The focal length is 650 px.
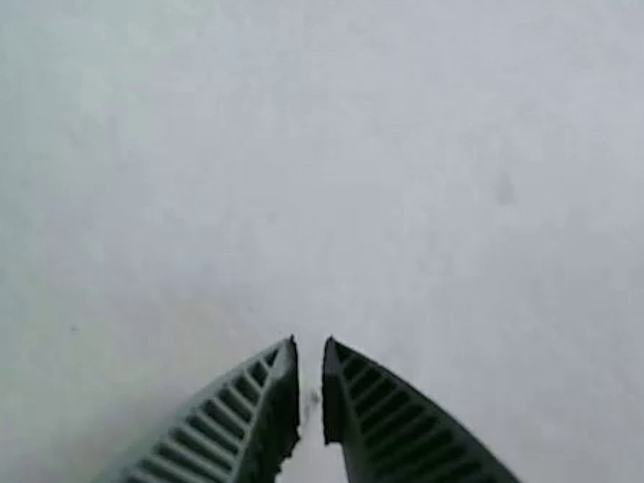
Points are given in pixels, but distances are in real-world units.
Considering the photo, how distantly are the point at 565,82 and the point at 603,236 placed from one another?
0.052 metres

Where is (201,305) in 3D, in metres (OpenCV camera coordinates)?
(-0.030, 0.016, 0.163)

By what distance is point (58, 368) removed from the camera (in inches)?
6.06

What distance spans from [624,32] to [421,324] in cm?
12.4

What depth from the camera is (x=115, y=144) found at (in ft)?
0.577

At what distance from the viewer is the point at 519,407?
0.163 meters

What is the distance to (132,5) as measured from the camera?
192 millimetres

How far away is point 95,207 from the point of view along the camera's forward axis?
0.555 feet

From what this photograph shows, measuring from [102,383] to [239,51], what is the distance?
100 millimetres

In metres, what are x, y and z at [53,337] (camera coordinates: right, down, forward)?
(-0.064, 0.023, 0.156)

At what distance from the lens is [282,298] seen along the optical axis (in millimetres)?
166

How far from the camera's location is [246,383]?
114 mm

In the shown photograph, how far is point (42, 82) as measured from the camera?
18.0 cm

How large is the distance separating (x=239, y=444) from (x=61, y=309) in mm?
80

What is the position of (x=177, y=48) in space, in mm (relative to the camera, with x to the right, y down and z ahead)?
(-42, -56, 189)

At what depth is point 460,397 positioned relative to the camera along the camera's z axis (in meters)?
0.163

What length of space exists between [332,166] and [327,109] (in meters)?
0.018

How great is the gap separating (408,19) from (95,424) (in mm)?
146
